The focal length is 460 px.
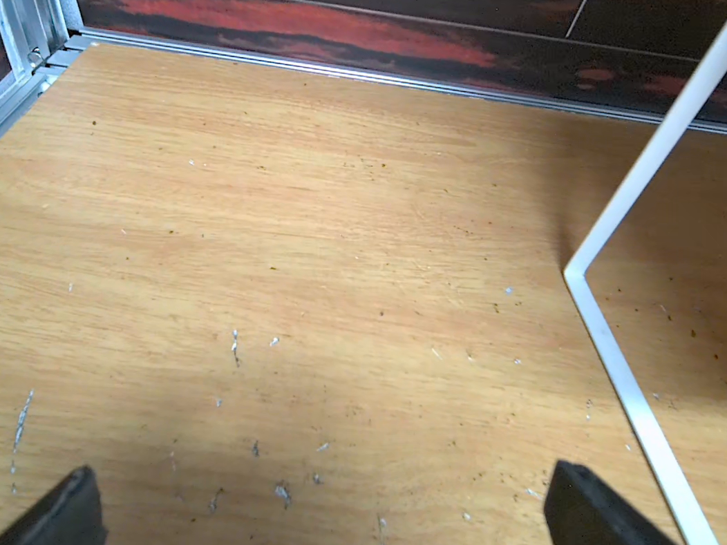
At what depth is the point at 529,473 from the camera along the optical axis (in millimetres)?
208

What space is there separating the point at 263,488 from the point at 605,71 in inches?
16.74

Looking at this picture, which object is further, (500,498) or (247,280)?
(247,280)

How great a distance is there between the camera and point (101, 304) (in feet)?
0.709

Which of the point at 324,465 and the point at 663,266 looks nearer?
the point at 324,465

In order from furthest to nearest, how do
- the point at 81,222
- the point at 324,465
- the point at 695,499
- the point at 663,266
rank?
the point at 663,266
the point at 81,222
the point at 695,499
the point at 324,465

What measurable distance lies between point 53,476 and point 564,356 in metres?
0.231

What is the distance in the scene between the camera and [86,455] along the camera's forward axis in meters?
0.175

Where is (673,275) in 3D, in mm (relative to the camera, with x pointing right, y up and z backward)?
(187, 0, -305)

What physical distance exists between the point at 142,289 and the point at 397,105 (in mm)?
254

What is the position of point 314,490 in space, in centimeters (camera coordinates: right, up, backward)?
(-2.0, -7.7, -18.6)

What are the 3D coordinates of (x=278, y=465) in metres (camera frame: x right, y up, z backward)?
(-0.034, -0.071, -0.189)

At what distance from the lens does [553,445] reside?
21.8 cm

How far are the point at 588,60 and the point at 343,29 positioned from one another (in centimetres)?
21.6

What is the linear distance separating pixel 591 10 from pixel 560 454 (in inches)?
13.17

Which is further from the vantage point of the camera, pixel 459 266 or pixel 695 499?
pixel 459 266

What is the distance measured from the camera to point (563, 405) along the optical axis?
23.3 centimetres

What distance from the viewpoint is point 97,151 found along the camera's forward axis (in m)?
0.285

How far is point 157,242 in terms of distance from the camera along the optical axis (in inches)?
9.68

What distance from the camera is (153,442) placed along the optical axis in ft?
0.603

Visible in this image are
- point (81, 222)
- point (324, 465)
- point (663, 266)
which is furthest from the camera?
point (663, 266)

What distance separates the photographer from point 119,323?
0.212 m

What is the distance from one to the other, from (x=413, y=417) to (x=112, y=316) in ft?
0.477
